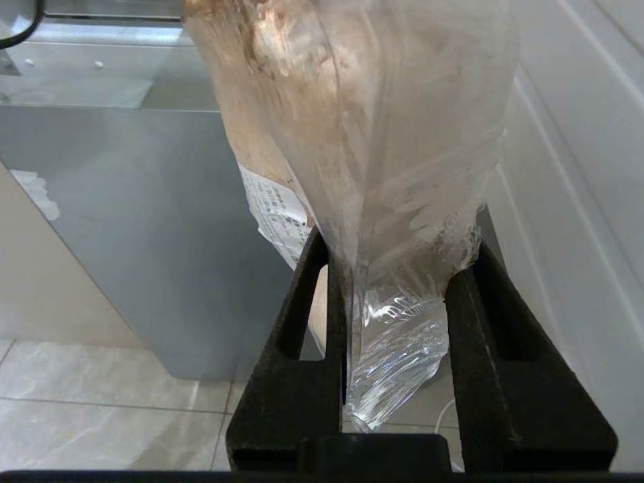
### the depth at the point at (13,323)? Say it as you would aloud.
one hundred thirteen centimetres

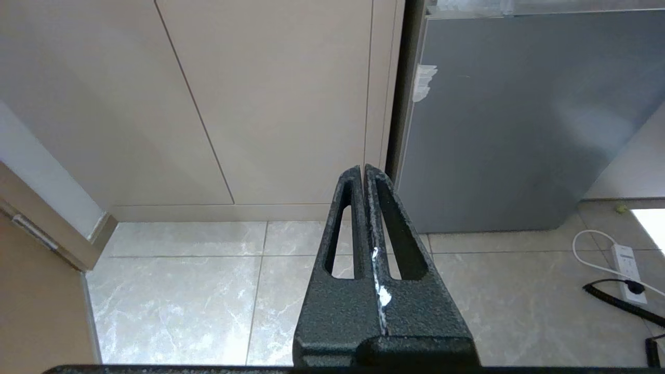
### the depth at the point at (508,187)? Say it as you would aloud.
one hundred four centimetres

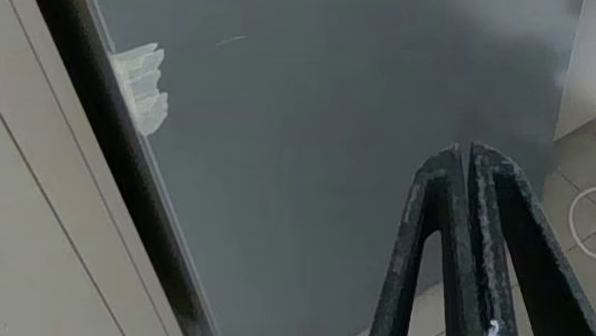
### the depth at the point at (120,168)? Say it as you would aloud.
eighty-five centimetres

